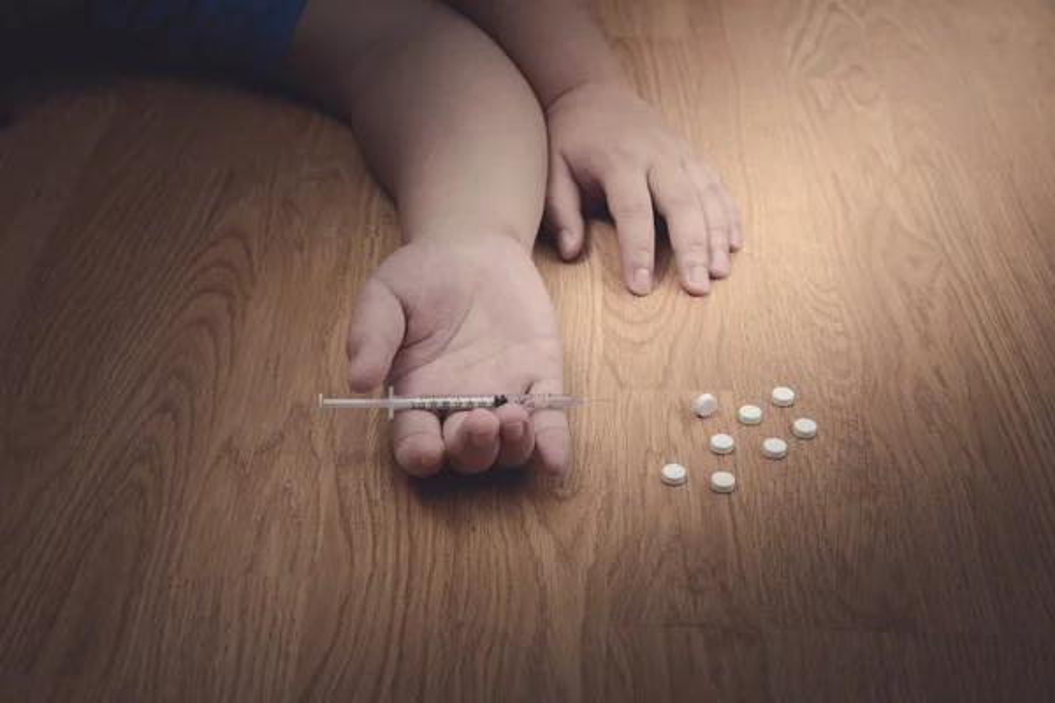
Prompt: Report the longest visible dimension of the syringe @ (452, 403).
Response: Best guess, 12.5 centimetres.

Prompt: So how far away from us is the syringe @ (452, 403) in this picture?
Response: The camera is 93.5 centimetres from the syringe @ (452, 403).

